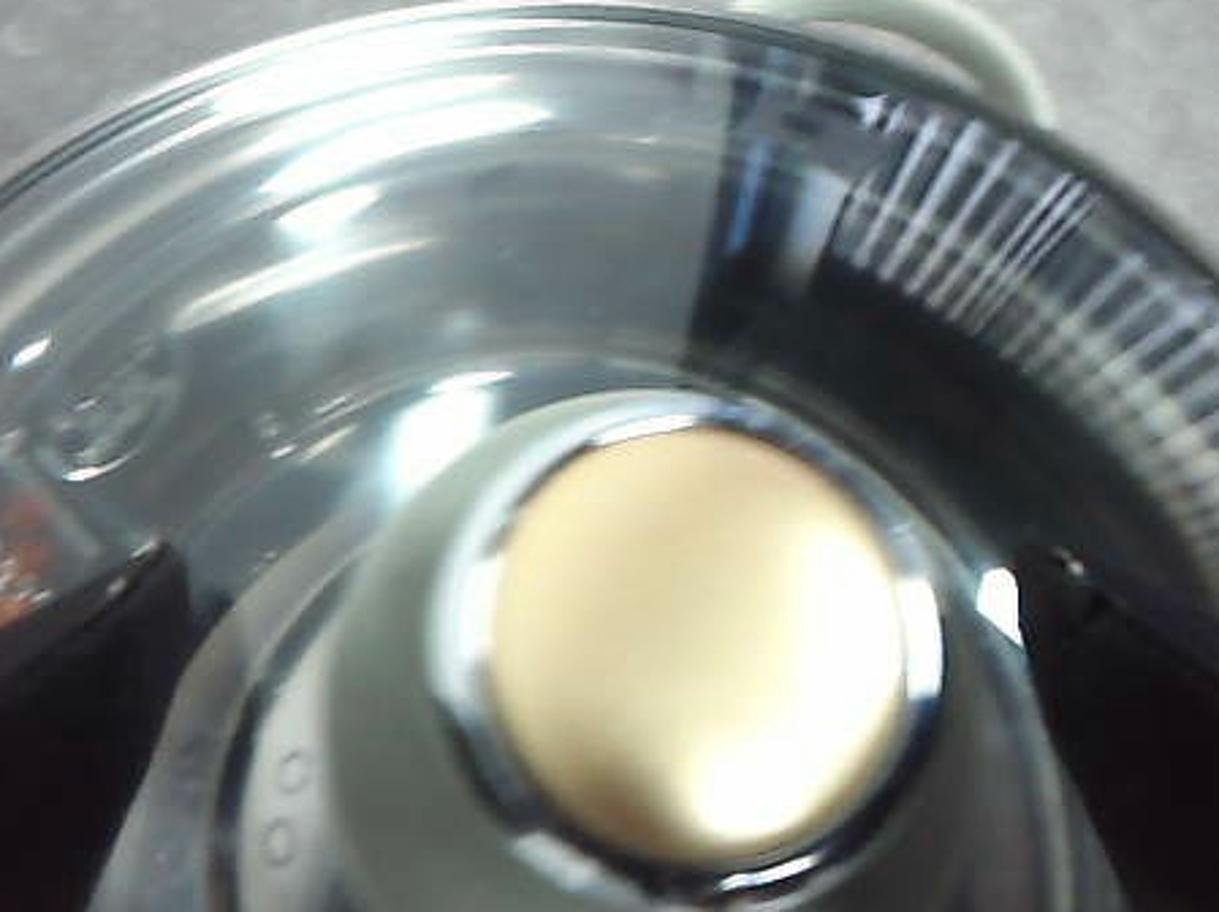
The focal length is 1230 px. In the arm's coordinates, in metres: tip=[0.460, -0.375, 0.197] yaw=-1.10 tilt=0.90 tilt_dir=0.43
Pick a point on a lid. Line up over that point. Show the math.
Lid: pixel (232, 329)
Where the gripper would land: (603, 578)
Offset right in the picture ≈ -0.059 m
Offset up in the picture ≈ 0.062 m
Picture right, in the arm's axes = (cos(yaw), sin(yaw)) = (cos(-1.10), sin(-1.10)) = (0.454, -0.891)
Picture up, in the arm's axes = (-sin(yaw), cos(yaw)) = (0.891, 0.454)
Move = offset right · picture right + offset up · picture up = -0.059 · (0.454, -0.891) + 0.062 · (0.891, 0.454) = (0.028, 0.081) m
Target = tip + move = (0.460, -0.375) + (0.028, 0.081) = (0.488, -0.294) m
Distance to move = √(0.028² + 0.081²) = 0.086 m
Lined up already (within 0.02 m)? 0.086 ≥ 0.02, so no
